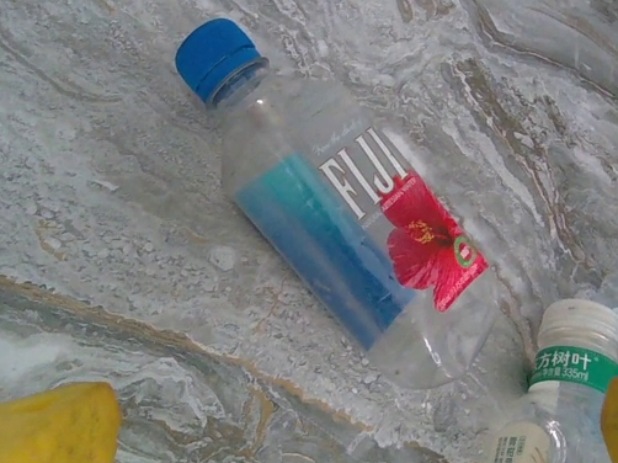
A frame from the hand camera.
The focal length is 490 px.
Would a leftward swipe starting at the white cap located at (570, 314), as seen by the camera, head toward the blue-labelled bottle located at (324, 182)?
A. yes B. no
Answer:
A
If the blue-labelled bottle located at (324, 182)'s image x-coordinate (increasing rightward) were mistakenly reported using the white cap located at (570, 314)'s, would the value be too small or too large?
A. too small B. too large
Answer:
B
